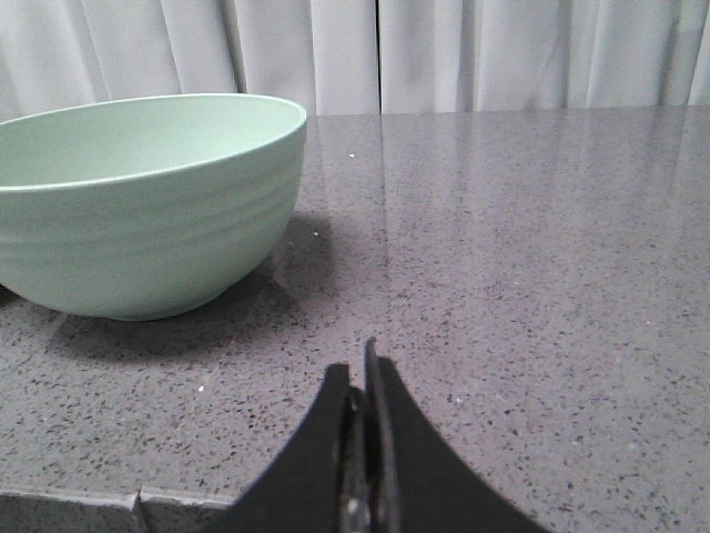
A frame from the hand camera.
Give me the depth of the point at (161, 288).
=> ~25.9 centimeters.
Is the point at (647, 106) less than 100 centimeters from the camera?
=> Yes.
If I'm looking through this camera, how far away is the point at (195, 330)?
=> ~29.4 centimeters.
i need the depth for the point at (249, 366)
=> ~26.3 centimeters.
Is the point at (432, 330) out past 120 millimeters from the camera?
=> Yes.
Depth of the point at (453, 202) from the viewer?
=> ~44.1 centimeters.
